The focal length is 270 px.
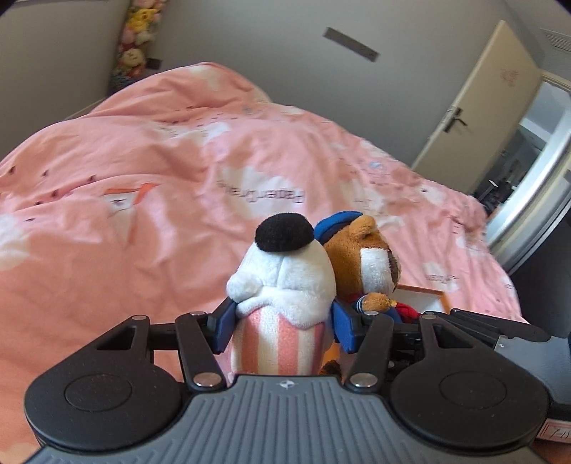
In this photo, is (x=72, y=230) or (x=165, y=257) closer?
(x=72, y=230)

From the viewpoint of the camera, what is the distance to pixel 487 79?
141.3 centimetres

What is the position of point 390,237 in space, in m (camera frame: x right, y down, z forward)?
(0.265, -0.001, 0.649)

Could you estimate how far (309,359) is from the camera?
0.401 ft

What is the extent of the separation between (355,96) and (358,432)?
6.952 feet

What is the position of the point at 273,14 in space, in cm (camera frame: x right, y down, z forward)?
(-10.1, -157.0, 137.5)

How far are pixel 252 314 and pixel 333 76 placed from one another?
2.015 meters

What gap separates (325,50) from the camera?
1.561m

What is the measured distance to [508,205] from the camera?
8.116 feet

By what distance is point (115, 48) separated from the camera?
49.22 inches

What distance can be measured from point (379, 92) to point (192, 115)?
162.9 centimetres

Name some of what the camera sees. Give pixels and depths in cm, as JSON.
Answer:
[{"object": "cream door", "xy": [481, 106], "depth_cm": 158.6}, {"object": "pink printed duvet", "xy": [178, 160], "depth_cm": 45.2}]

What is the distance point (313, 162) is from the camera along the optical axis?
0.586 meters

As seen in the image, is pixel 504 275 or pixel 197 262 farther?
pixel 504 275

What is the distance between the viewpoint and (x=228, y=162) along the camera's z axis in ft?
1.653

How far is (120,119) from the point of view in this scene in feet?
1.444

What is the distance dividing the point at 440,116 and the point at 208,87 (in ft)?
6.361

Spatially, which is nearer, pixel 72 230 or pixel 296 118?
pixel 72 230
